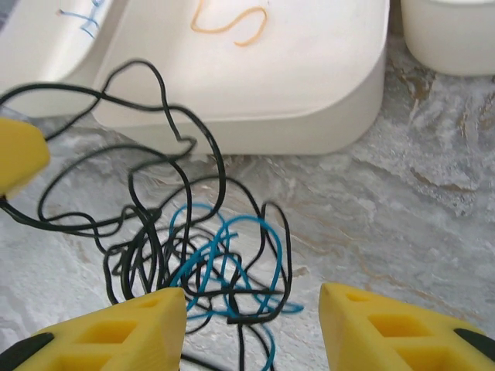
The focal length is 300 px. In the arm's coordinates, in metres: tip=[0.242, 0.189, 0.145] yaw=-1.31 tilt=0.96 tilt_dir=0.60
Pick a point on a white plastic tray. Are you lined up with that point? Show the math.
White plastic tray: pixel (449, 34)
Going straight down, the gripper lands at: (337, 312)
Gap right in the image ≈ 0.099 m
Gap up in the image ≈ 0.150 m
Image right, in the arm's axes = (cos(yaw), sin(yaw)) = (cos(-1.31), sin(-1.31)) = (0.258, -0.966)
Image up, in the arm's axes = (-sin(yaw), cos(yaw)) = (0.966, 0.258)
Move = gap right × image right + gap up × image up = 0.099 × (0.258, -0.966) + 0.150 × (0.966, 0.258) = (0.170, -0.057) m
New position = tip + move = (0.242, 0.189) + (0.170, -0.057) = (0.412, 0.132) m
Length of the move = √(0.170² + (-0.057)²) = 0.179 m
Lined up (within 0.02 m)? 0.179 ≥ 0.02, so no
